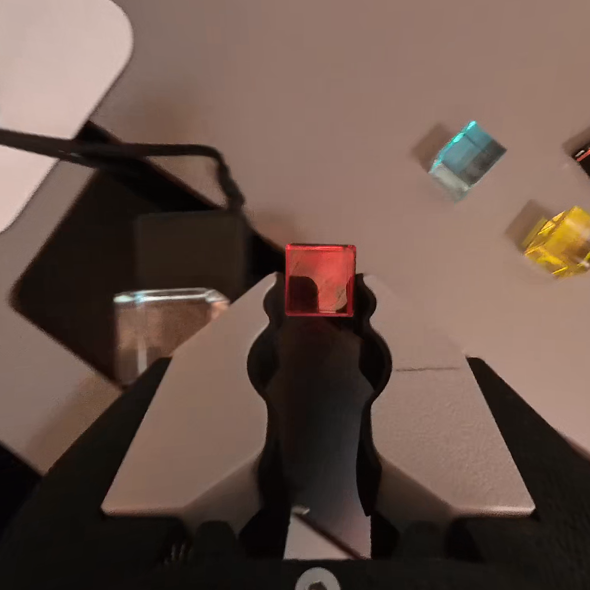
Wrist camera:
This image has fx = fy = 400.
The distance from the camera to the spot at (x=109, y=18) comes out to 25.8 cm.
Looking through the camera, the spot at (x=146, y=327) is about 17.4 cm away.
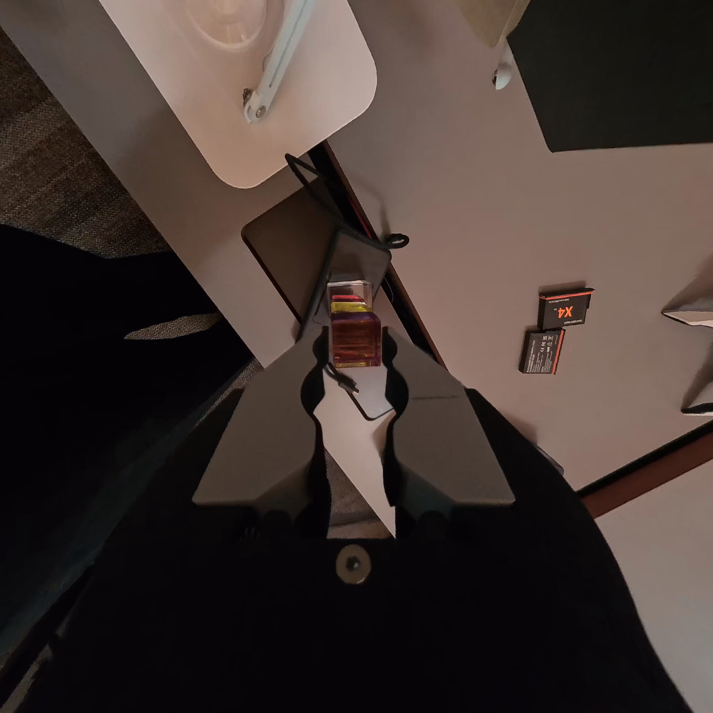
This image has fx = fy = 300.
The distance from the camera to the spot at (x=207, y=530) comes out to 5.9 cm.
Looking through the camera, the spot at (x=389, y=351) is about 12.2 cm away.
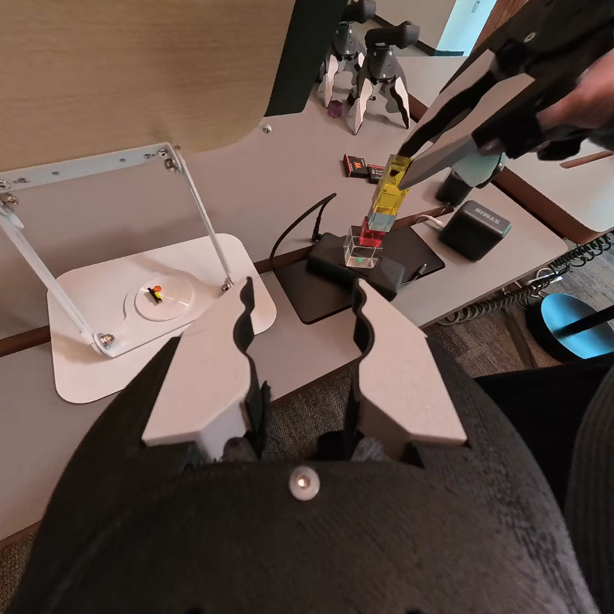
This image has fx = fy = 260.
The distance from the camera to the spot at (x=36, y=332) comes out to 27.1 cm.
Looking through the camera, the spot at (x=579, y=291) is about 145.9 cm away.
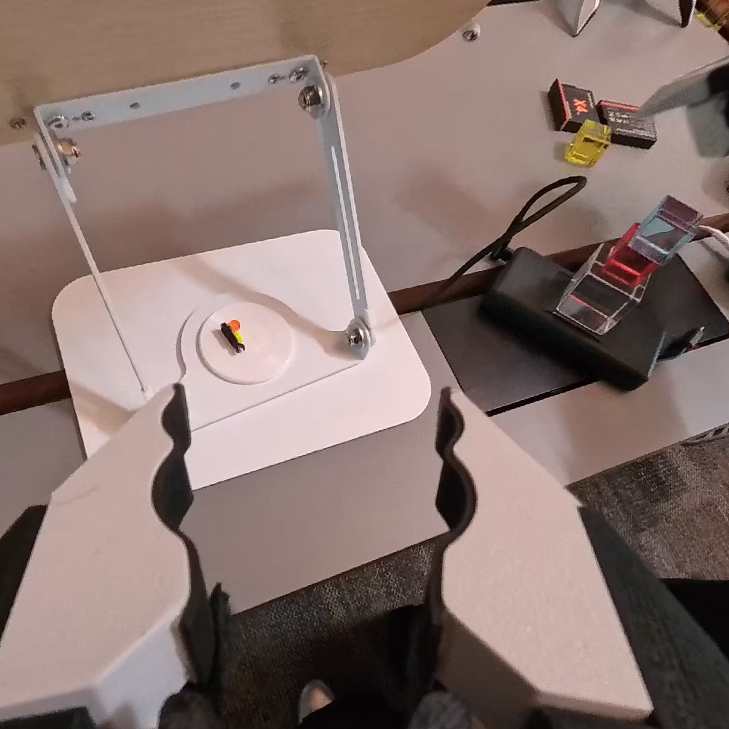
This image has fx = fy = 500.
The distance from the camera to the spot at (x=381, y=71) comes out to 52.7 cm.
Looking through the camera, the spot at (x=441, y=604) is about 7.0 cm away.
